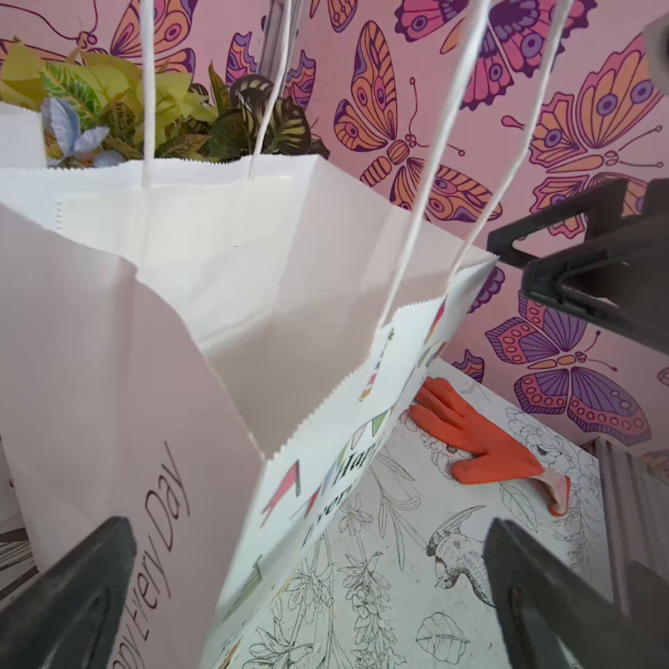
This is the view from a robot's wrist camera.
How far in the gripper's pointing direction does the paper bag seen at (119, 376) lie beyond the fingertips?
A. 1.1 centimeters
B. 3.6 centimeters
C. 2.0 centimeters
B
How far to the left or right of where the gripper is pointing is the paper bag seen at (119, 376)?
A. right 6.1 centimeters
B. left 6.1 centimeters
B
Vertical misalignment, gripper frame, to the paper bag seen at (119, 376): how much and which way?
A. down 2.2 centimeters
B. up 2.2 centimeters
B
